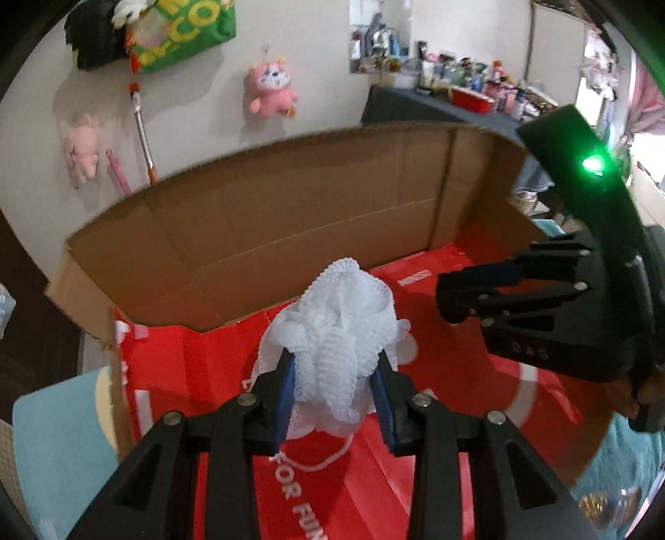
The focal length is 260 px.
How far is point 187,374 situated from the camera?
6.31 inches

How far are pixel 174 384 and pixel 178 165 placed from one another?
96.2cm

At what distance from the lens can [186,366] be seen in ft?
0.540

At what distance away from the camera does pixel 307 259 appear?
195mm

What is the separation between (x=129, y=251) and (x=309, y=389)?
0.134m

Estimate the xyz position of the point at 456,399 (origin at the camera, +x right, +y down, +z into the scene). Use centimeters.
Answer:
(9.3, 8.4, 16.4)

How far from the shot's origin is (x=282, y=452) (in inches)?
5.74

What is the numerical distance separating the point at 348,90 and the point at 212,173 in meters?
1.043

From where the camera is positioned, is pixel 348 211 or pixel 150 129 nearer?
pixel 348 211

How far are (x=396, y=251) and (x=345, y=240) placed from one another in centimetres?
6.4

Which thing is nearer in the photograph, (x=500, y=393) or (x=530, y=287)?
(x=500, y=393)

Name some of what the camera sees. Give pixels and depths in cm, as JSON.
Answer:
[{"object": "white pouf", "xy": [345, 328], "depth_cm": 9.6}]

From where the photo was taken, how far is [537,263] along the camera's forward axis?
0.439 feet

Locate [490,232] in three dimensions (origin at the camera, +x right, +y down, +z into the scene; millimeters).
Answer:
(170, -61, 232)

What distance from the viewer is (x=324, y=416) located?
9.7 centimetres

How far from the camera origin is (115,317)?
0.410 feet

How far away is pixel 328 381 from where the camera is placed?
93mm

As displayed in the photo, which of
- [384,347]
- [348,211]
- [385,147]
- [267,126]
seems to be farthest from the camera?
[267,126]
